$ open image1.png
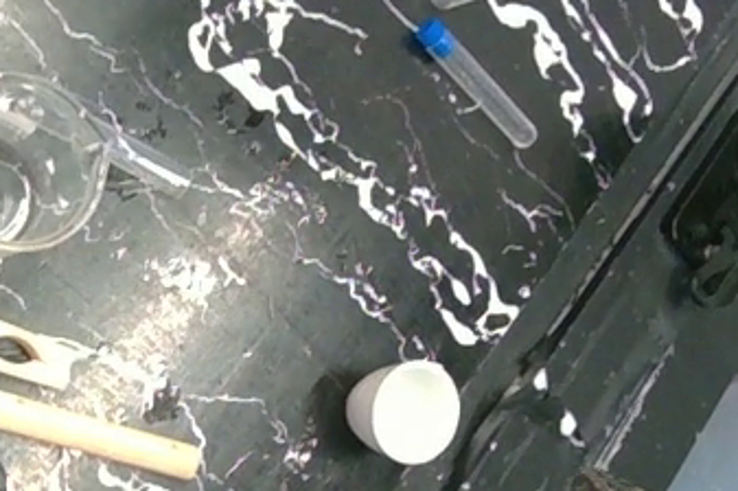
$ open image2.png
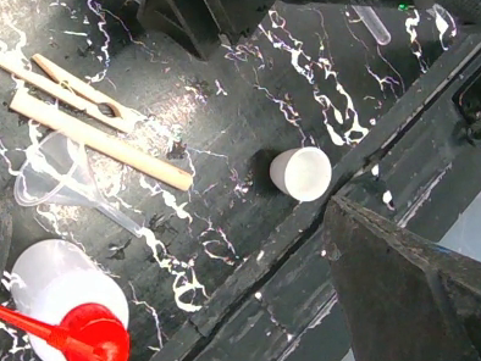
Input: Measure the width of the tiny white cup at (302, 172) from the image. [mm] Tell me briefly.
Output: Maybe 51 mm.
